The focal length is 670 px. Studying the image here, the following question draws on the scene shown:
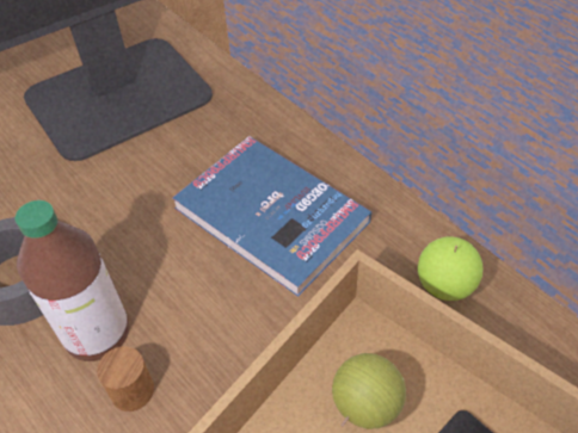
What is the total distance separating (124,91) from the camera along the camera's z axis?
947mm

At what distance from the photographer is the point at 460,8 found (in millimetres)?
2578

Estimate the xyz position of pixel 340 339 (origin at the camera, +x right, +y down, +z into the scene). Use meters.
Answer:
(0.055, 0.129, 0.707)

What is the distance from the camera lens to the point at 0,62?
1008 mm

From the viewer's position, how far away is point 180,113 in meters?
0.92

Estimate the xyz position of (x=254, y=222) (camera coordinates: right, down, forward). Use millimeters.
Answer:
(-39, 7, 785)

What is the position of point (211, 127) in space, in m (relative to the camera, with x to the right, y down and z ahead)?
(-0.103, -0.121, 0.913)

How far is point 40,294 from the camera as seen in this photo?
1.990 feet

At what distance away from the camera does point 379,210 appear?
815 millimetres

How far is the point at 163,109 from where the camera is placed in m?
0.92

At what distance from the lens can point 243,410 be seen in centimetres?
63.2

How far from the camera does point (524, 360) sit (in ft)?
1.99
